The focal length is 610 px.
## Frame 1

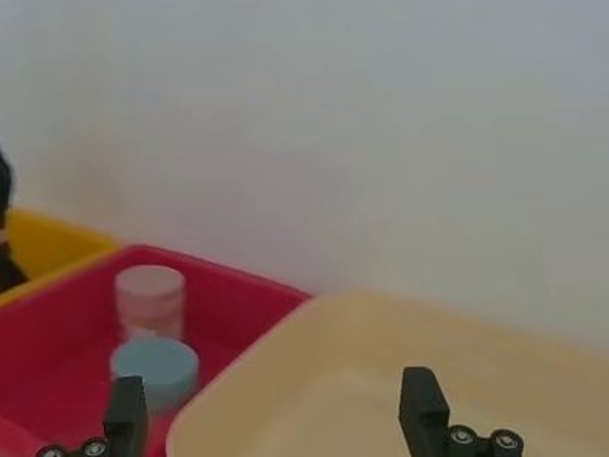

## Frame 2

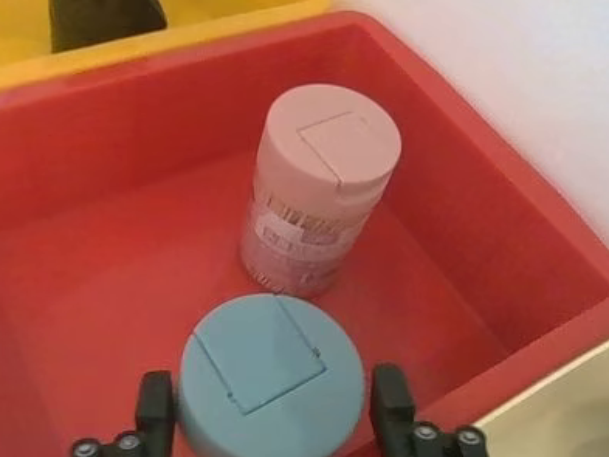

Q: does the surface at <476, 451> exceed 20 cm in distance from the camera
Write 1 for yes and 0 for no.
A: 0
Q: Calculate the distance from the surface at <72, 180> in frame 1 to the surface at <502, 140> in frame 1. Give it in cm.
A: 37.1 cm
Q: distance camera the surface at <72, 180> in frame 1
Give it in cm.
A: 54.9 cm
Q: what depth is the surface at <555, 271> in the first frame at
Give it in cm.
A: 41.2 cm
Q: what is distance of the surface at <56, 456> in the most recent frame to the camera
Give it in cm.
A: 20.6 cm
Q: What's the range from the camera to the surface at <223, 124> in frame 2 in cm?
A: 28.0 cm
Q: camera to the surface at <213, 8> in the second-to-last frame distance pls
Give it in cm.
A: 45.3 cm
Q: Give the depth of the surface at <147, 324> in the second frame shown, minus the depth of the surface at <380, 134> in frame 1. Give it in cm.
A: -19.2 cm
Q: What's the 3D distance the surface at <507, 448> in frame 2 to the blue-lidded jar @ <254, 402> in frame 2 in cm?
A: 13.6 cm
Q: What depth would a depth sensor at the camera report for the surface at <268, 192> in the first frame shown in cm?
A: 48.2 cm
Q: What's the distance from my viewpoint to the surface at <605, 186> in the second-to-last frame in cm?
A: 38.4 cm
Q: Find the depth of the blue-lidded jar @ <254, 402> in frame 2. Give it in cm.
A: 15.2 cm
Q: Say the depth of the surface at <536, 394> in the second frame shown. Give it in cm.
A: 18.2 cm
